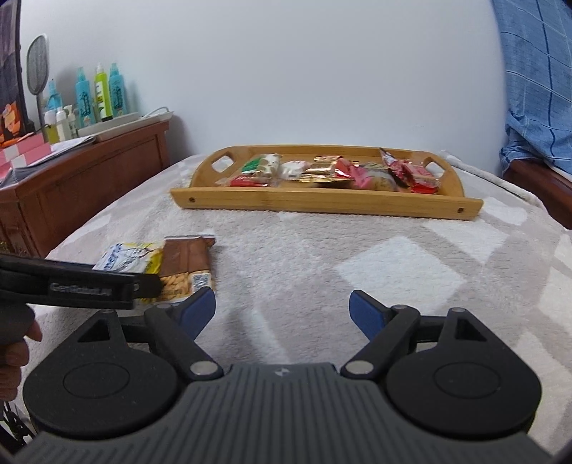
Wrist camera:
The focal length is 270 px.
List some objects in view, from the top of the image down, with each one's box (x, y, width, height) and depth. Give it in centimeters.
- yellow-green bottle: [94, 63, 19, 59]; 55.5 cm
- blue spray bottle: [109, 63, 19, 54]; 60.1 cm
- blue spray bottle: [75, 67, 21, 60]; 51.1 cm
- wooden tray: [171, 145, 312, 75]; 30.8 cm
- red snack packet: [383, 152, 26, 32]; 37.2 cm
- gold snack packet: [299, 156, 47, 27]; 31.7 cm
- green snack packet: [241, 157, 20, 18]; 39.1 cm
- red snack packet: [403, 163, 36, 31]; 30.5 cm
- red snack packet: [229, 175, 39, 12]; 35.9 cm
- brown snack packet: [157, 236, 58, 65]; 21.0 cm

